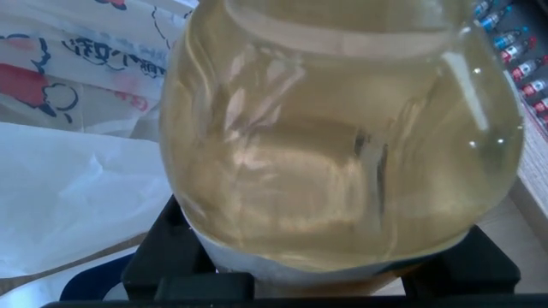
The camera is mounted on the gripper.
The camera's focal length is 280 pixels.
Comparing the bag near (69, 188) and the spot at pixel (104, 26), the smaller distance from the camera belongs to the bag near (69, 188).
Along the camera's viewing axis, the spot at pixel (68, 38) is 21.4 cm out.
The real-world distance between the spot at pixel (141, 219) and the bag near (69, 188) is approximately 3.4 cm.
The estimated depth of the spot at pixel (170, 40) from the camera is 28.4 cm.
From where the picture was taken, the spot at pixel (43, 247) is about 10.2 cm away.
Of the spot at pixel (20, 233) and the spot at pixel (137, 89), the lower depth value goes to the spot at pixel (20, 233).
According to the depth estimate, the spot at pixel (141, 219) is 13.7 cm from the camera.
